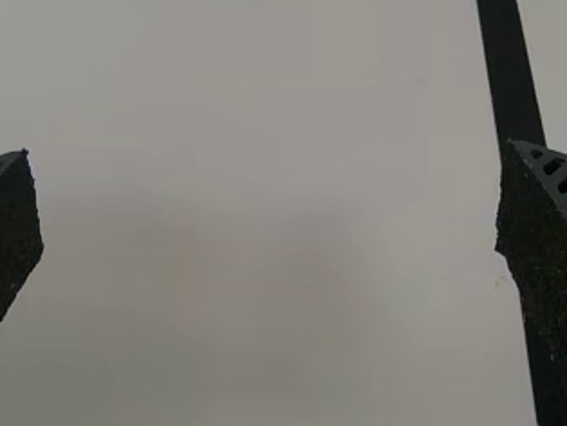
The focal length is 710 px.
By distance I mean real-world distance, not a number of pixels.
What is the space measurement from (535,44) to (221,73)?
18.4 cm

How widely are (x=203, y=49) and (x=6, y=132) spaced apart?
117mm

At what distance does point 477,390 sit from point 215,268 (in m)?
0.124

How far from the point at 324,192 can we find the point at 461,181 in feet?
0.224

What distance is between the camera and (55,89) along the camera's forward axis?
39.4cm

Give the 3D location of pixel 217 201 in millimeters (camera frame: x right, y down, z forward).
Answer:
(-32, -6, 346)

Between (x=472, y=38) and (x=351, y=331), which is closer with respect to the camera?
(x=351, y=331)

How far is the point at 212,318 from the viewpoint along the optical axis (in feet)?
1.017

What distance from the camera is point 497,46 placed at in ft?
1.324

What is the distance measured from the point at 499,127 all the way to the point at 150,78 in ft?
0.630

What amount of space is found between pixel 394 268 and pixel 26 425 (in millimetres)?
166

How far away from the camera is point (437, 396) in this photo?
0.285 metres

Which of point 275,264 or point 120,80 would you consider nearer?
point 275,264

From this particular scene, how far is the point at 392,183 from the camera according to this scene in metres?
0.348

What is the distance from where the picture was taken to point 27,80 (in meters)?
0.399

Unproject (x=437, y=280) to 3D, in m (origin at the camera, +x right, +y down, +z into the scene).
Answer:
(0.069, 0.030, 0.316)

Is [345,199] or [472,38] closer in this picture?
[345,199]

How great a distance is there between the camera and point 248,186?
35.1 centimetres

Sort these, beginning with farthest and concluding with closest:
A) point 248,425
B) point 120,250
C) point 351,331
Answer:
point 120,250 > point 351,331 > point 248,425

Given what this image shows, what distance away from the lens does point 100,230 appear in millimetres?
339

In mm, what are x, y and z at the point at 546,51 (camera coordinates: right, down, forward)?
(152, -94, 400)

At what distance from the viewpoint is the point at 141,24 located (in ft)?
1.388

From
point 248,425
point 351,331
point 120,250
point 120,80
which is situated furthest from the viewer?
point 120,80
